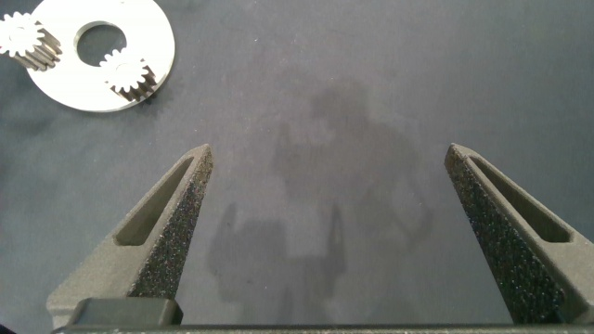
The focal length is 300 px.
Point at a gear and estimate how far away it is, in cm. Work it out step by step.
Pixel: (30, 44)
Edge pixels: (19, 61), (38, 22)
Size in the image = √((38 - 19)² + (61 - 22)²) = 43 px
Physical size ≈ 3.9 cm
Depth = focal length · physical size / size in the image = 300 · 3.9 / 43 = 27.2 cm
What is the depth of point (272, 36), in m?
0.33
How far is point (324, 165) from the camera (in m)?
0.31
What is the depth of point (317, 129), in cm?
31.8
